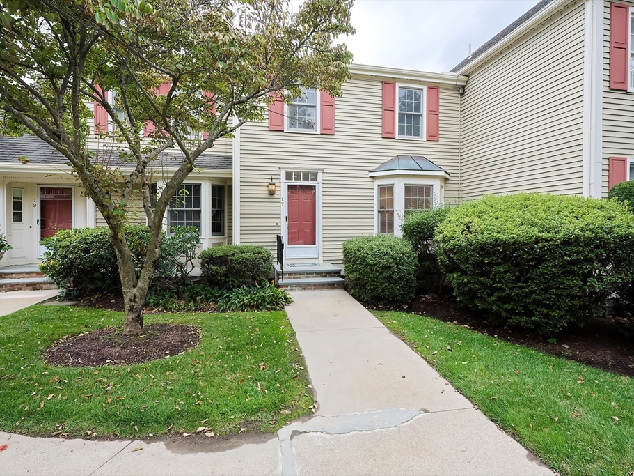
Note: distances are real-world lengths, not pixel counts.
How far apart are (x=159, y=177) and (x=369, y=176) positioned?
5.62m

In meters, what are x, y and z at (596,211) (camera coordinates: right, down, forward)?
(3.72, -0.35, 4.34)

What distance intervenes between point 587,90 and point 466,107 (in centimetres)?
358

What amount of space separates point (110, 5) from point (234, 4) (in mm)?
1736

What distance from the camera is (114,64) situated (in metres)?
4.94

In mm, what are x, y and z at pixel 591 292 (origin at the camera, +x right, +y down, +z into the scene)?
(3605, 712, 4278)

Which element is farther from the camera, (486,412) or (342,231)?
(342,231)

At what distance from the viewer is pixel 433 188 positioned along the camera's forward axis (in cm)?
920

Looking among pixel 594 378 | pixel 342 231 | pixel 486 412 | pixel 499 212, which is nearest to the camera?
pixel 486 412

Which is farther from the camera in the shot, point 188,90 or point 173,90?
point 188,90

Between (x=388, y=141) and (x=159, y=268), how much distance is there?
6950 millimetres

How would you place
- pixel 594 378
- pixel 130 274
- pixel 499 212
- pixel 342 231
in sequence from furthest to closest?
1. pixel 342 231
2. pixel 499 212
3. pixel 130 274
4. pixel 594 378

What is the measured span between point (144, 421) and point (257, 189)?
6.61 meters

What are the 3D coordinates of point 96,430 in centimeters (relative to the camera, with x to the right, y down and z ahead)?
(-173, 151, 253)

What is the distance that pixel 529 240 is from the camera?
427 centimetres

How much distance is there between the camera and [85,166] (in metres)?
3.58

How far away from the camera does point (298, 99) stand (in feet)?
29.0

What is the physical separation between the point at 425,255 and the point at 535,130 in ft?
13.6

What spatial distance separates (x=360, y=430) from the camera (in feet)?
8.54

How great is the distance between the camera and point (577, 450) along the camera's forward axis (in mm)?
2286

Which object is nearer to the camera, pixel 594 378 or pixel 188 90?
pixel 594 378

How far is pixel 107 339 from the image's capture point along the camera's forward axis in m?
4.17

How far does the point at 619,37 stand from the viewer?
6520 mm
